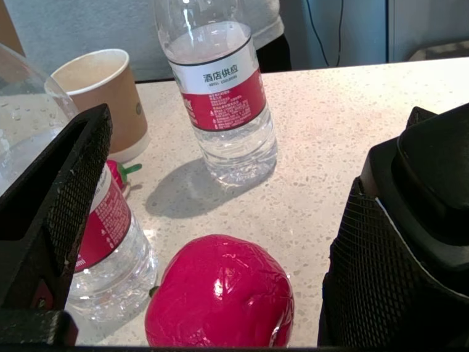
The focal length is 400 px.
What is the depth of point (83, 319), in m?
0.27
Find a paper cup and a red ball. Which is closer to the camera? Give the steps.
Paper cup: at (93, 71), depth ≈ 38.9 cm
Red ball: at (222, 304), depth ≈ 18.3 cm
Comparison: 18.3 < 38.9
Closer: red ball
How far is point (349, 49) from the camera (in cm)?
161.2
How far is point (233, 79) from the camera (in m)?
0.28
